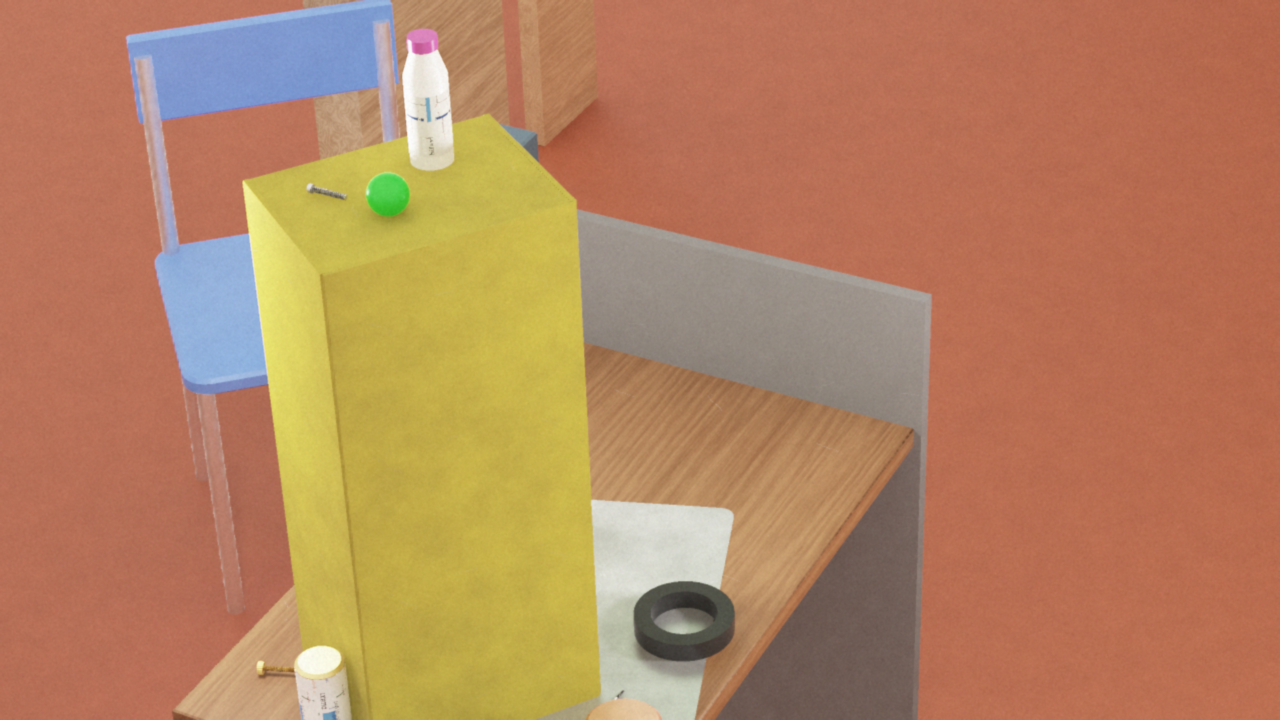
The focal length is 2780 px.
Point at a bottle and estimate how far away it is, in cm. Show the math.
Location: (427, 103)
Opposite edges: (421, 29), (432, 169)
Size in pixels = sqrt((432 - 421)^2 + (169 - 29)^2) = 140 px
Actual size ≈ 14.6 cm
Distance from the camera = focal length * actual size / size in pixels = 2780 * 14.6 / 140 = 289.9 cm
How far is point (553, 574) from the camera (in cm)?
295.4
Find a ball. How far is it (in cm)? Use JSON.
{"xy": [387, 194], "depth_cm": 268.5}
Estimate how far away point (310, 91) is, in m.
4.470
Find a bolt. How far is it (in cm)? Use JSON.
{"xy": [325, 192], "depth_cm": 274.4}
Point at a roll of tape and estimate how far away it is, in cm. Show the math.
Location: (684, 642)
Opposite edges: (634, 621), (734, 621)
Size in pixels = 734 - 634 = 100 px
Actual size ≈ 11.3 cm
Distance from the camera = focal length * actual size / size in pixels = 2780 * 11.3 / 100 = 314.1 cm
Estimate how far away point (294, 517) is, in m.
2.980
